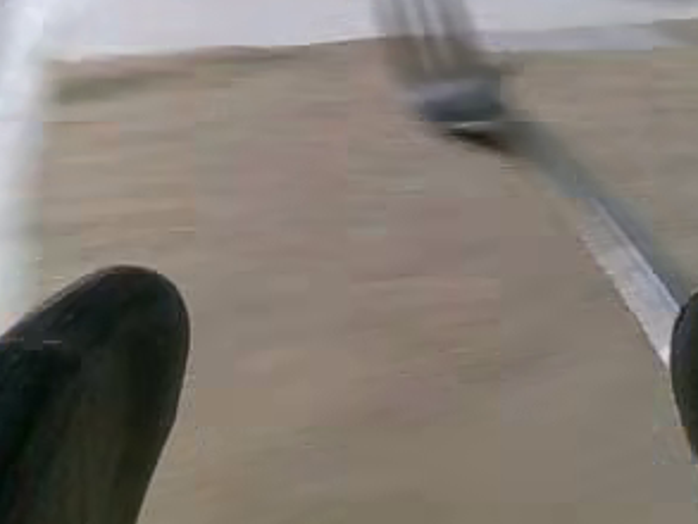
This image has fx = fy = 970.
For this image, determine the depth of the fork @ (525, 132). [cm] 24.4 cm
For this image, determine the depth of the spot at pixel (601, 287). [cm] 19.0 cm
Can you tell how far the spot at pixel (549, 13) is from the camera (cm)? 31.6 cm
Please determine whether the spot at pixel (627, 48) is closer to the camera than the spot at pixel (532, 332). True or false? false
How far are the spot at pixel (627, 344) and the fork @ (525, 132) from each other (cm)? 8.4 cm
